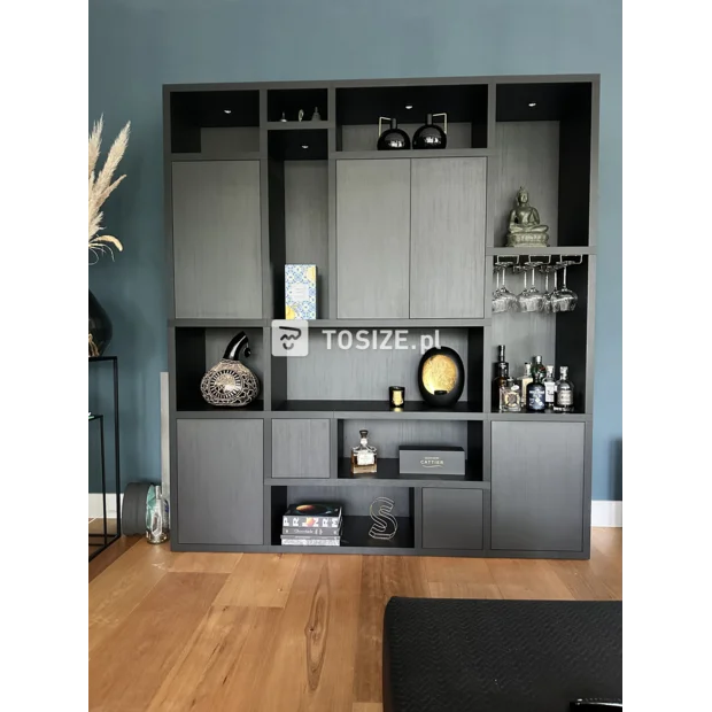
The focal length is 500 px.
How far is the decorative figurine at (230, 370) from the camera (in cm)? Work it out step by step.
Edge pixels: (240, 332), (240, 407)
Physical size ≈ 37.7 cm
Apparent size = 407 - 332 = 75 px
Distance from the camera = focal length · physical size / apparent size = 500 · 37.7 / 75 = 251.3 cm
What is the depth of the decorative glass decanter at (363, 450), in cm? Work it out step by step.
Edge pixels: (362, 429), (364, 474)
Physical size ≈ 22.3 cm
Apparent size = √((364 - 362)² + (474 - 429)²) = 45 px
Distance from the camera = focal length · physical size / apparent size = 500 · 22.3 / 45 = 247.8 cm
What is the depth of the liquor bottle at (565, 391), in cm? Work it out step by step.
Edge pixels: (564, 365), (564, 412)
Physical size ≈ 22.3 cm
Apparent size = 412 - 365 = 47 px
Distance from the camera = focal length · physical size / apparent size = 500 · 22.3 / 47 = 237.2 cm
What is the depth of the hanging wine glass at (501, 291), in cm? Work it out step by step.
Edge pixels: (504, 261), (504, 312)
Physical size ≈ 24.9 cm
Apparent size = 312 - 261 = 51 px
Distance from the camera = focal length · physical size / apparent size = 500 · 24.9 / 51 = 244.1 cm
